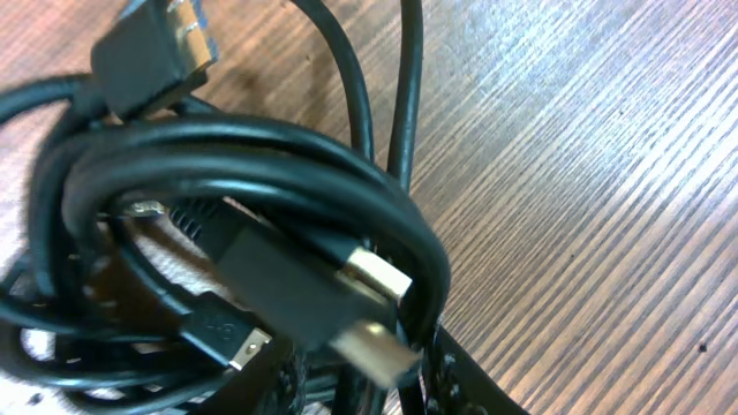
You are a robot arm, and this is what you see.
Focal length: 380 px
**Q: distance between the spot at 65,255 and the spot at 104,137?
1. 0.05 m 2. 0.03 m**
1.

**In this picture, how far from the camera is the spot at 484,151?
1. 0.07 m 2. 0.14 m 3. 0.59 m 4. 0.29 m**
2.

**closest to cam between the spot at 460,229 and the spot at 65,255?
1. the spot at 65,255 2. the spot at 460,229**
1.

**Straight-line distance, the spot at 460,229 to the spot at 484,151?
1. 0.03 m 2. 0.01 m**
1.

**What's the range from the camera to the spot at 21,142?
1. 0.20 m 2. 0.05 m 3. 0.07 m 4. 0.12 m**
4.

